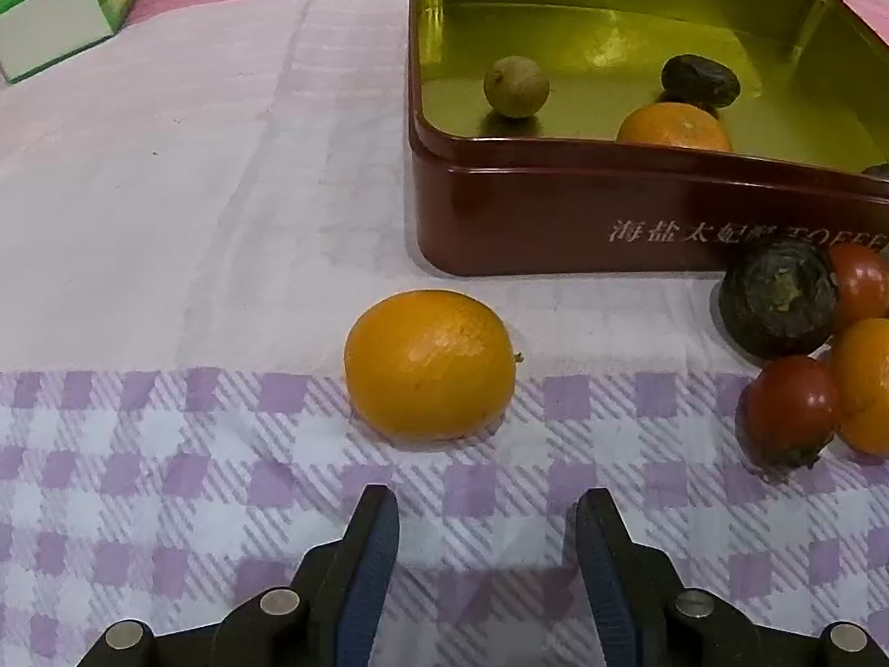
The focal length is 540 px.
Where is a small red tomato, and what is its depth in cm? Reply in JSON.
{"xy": [792, 398], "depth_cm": 12.4}
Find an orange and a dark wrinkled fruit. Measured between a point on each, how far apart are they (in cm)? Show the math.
Orange: pixel (430, 359), depth ≈ 11.6 cm
Dark wrinkled fruit: pixel (700, 81), depth ≈ 18.2 cm
Offset across the image ≈ 15.1 cm
Depth offset = 18.2 − 11.6 = 6.6 cm
Total distance = √(offset across the image² + depth offset²) = √(15.1² + 6.6²) = 16.5 cm
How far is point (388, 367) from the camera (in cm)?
11.6
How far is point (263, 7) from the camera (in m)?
0.236
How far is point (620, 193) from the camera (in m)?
0.130
